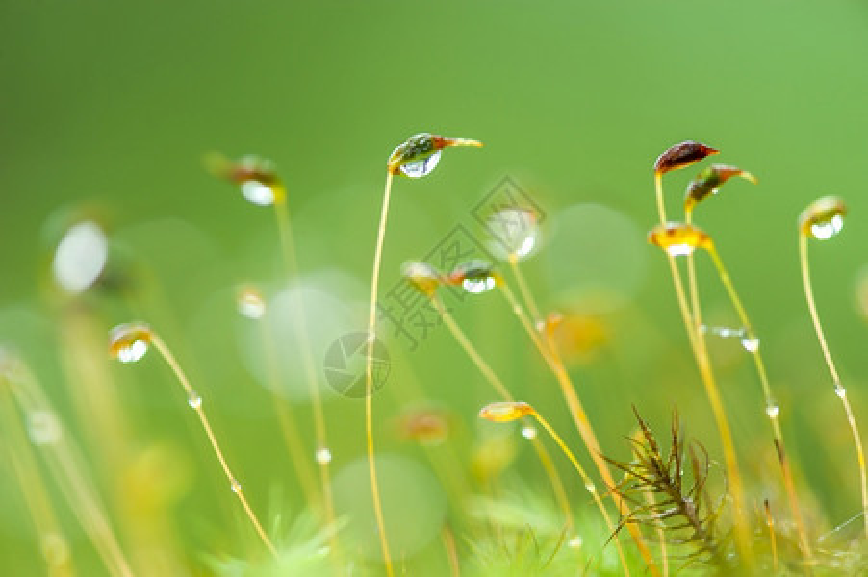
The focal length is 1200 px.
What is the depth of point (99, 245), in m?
0.071
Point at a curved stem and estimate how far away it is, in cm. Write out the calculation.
Pixel: (770, 408)
Opposite edges: (713, 247), (813, 562)
Size in the image = √((813 - 713)² + (562 - 247)²) = 330 px
True size ≈ 1.4 cm
Distance = focal length · true size / size in the image = 1200 · 1.4 / 330 = 5.1 cm
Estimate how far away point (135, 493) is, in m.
0.069
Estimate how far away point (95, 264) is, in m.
0.071
